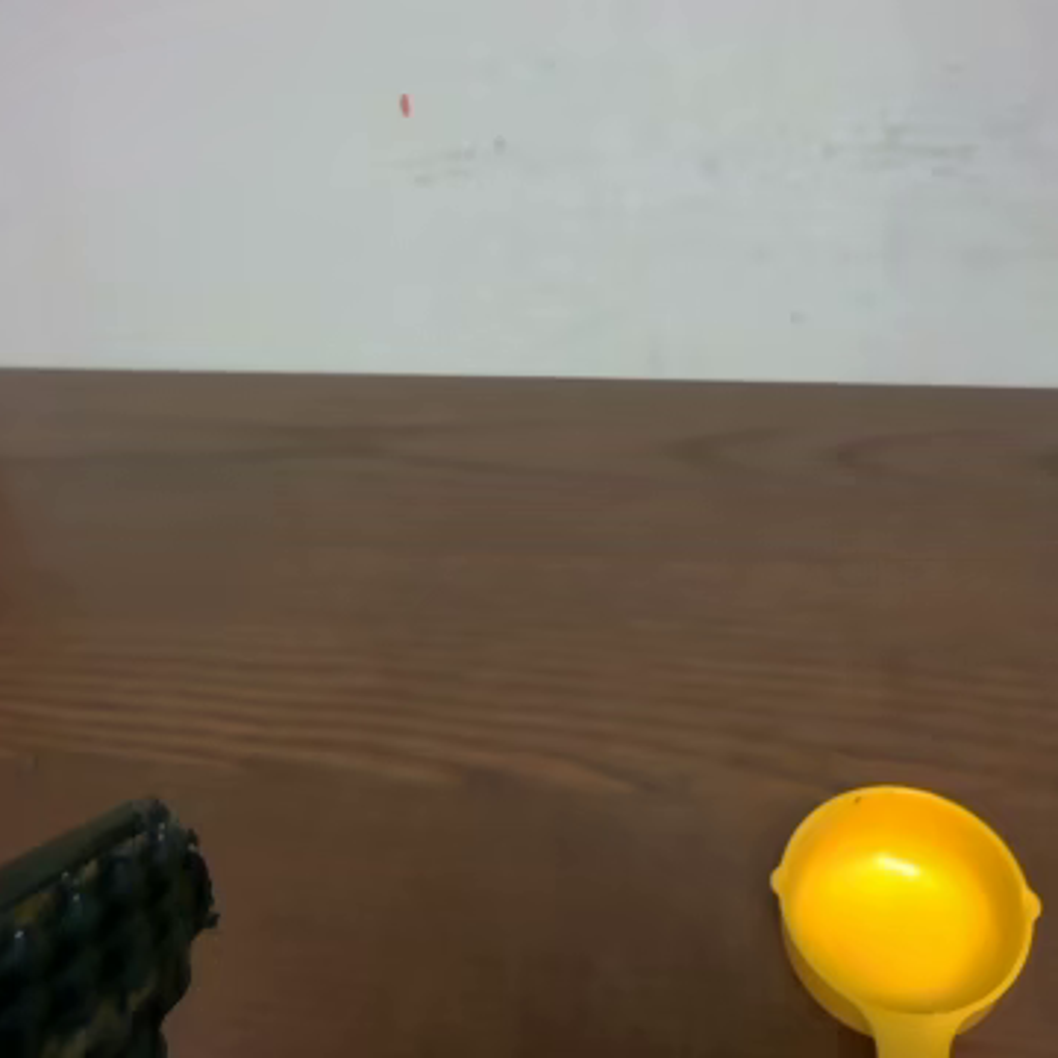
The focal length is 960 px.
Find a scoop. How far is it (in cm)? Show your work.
Position in the image: (903, 900)
Opposite edges: (816, 1002), (983, 823)
Size in pixels = √((983 - 816)² + (1002 - 823)²) = 245 px
Real size ≈ 6.6 cm
Depth = focal length · real size / size in pixels = 960 · 6.6 / 245 = 25.9 cm
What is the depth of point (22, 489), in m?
0.499
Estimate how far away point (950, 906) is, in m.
0.263
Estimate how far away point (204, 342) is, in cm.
62.2
